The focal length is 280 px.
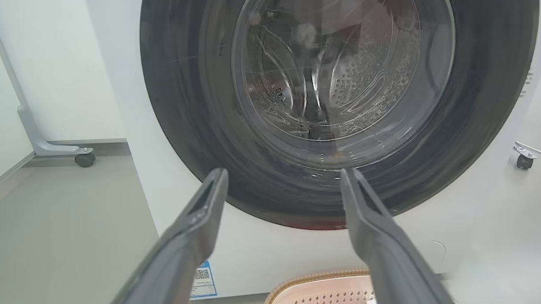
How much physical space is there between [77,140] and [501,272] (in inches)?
61.11

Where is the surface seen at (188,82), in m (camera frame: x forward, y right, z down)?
(0.356, -0.101, -0.085)

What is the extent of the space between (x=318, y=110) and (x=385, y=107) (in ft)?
0.363

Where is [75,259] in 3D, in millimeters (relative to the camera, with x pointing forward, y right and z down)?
(742, -526, 291)

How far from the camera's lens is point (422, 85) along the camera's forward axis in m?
0.422

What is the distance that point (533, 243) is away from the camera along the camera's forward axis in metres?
0.711

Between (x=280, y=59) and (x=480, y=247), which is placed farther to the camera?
(x=480, y=247)

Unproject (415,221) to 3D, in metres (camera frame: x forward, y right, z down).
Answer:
(0.511, 0.276, 0.132)

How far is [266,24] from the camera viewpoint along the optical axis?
1.198 ft

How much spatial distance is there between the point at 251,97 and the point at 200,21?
0.118 meters

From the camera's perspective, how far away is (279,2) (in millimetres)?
352

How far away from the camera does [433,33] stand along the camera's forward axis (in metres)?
0.382

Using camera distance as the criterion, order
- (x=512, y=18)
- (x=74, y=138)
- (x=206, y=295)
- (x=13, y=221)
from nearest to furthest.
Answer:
1. (x=512, y=18)
2. (x=206, y=295)
3. (x=13, y=221)
4. (x=74, y=138)

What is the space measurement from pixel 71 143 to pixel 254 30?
1202mm

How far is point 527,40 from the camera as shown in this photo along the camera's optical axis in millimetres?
345

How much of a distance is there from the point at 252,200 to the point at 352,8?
30.5 centimetres

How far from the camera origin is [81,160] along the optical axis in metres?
1.198

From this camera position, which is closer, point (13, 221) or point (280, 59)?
point (280, 59)

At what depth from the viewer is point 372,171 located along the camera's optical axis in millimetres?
444

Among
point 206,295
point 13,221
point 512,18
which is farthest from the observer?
point 13,221

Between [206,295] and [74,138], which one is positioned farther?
[74,138]

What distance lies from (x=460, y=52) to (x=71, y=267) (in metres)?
0.966

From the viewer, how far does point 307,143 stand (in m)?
0.445
